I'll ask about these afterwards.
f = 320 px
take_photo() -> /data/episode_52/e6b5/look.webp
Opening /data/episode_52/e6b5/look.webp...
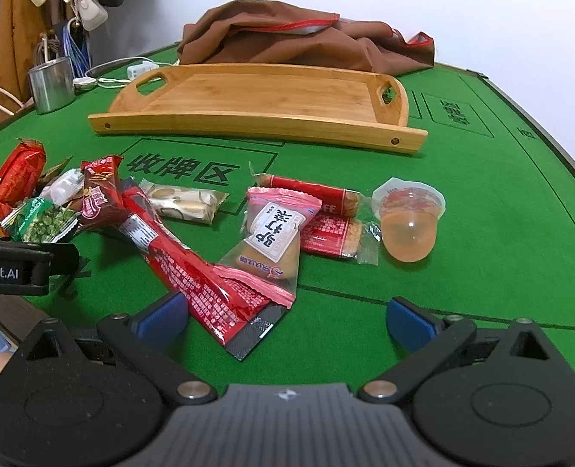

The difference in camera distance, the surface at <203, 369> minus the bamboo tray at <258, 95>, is -258 millimeters.
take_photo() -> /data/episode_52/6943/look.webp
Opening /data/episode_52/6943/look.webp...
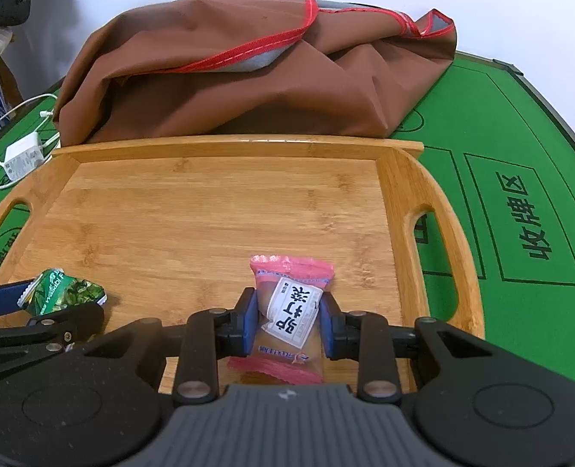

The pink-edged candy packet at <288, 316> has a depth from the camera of 136 millimeters.
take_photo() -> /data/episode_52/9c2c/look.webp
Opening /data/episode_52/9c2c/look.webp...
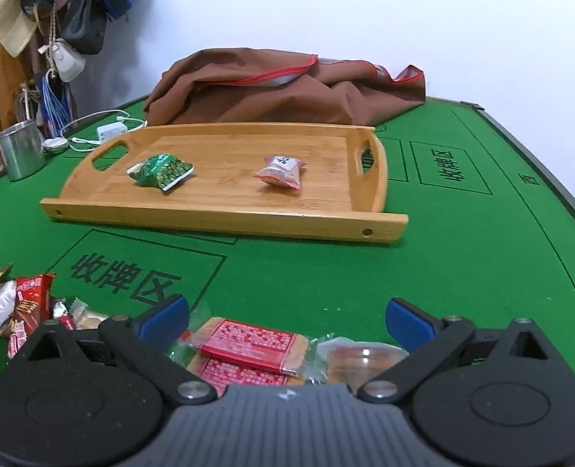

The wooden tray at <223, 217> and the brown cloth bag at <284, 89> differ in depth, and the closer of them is the wooden tray.
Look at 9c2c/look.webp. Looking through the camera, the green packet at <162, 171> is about 314 millimeters away.
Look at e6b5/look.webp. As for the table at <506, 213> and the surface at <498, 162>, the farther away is the surface at <498, 162>.
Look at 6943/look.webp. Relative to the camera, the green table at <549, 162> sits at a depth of 286 millimeters.
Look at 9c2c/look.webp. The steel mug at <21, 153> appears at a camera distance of 393 millimeters.
